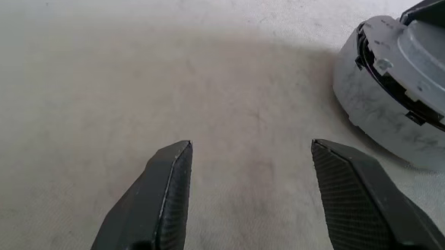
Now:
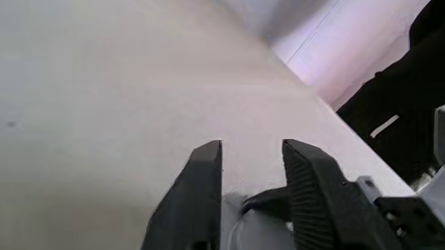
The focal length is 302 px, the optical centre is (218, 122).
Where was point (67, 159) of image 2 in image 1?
[203, 13]
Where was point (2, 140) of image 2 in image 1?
[147, 1]
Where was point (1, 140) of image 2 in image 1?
[146, 1]
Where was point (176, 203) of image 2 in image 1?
on the gripper
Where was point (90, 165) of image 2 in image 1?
[224, 17]
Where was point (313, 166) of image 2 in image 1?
on the gripper
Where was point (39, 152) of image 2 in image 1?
[179, 9]
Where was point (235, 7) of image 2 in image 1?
out of view
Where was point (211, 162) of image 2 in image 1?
on the gripper
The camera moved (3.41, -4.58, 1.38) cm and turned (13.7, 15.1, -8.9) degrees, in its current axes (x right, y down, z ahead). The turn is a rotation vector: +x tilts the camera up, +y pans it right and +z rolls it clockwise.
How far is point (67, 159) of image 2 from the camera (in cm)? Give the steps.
Same point in image 1: (203, 13)
Lens distortion: small
Without the rotation = (203, 13) rotated by (-13.7, -15.1, 8.9) degrees = (135, 80)
Shift in y = 80 - 159 = -79 px
Pixels from centre = 80 - 122 = -42 px
Depth = (focal length * move down - pixels from centre * move ahead) / shift = (302 * (-4.58) - (-42) * 1.38) / (-79) = (-1383.16 - (-57.96)) / (-79) = -1325.2 / (-79) = 16.8 cm
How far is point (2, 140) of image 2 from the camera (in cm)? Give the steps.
Same point in image 1: (147, 1)
Lens distortion: small
Without the rotation = (147, 1) rotated by (-13.7, -15.1, 8.9) degrees = (79, 56)
Shift in y = 56 - 140 = -84 px
Pixels from centre = 56 - 122 = -66 px
Depth = (focal length * move down - pixels from centre * move ahead) / shift = (302 * (-4.58) - (-66) * 1.38) / (-84) = (-1383.16 - (-91.08)) / (-84) = -1292.08 / (-84) = 15.4 cm
